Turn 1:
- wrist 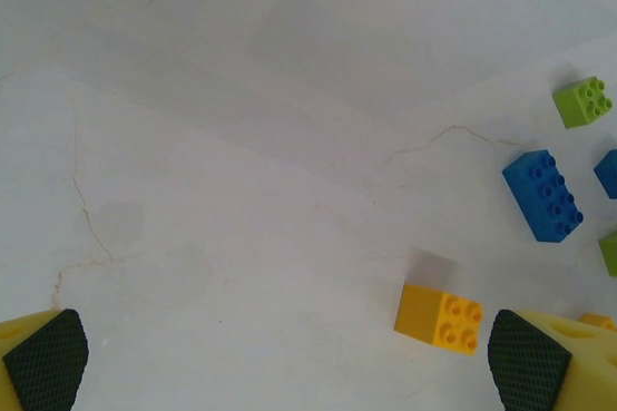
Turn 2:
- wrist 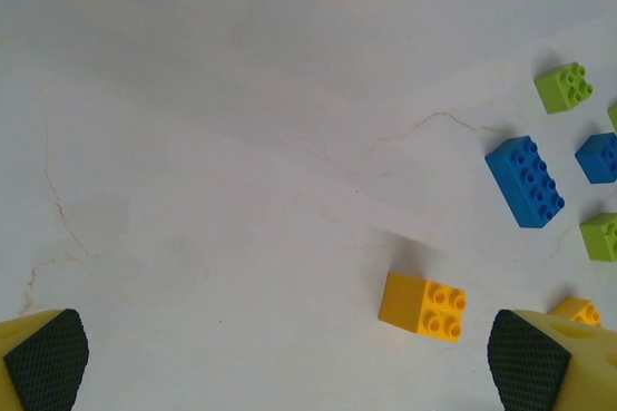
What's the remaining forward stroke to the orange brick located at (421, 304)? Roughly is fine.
125 mm.
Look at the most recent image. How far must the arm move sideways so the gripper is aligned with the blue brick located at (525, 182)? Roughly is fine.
Right by 176 mm.
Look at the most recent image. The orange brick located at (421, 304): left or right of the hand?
Right.
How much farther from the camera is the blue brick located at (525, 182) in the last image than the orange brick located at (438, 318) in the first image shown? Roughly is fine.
64 mm.
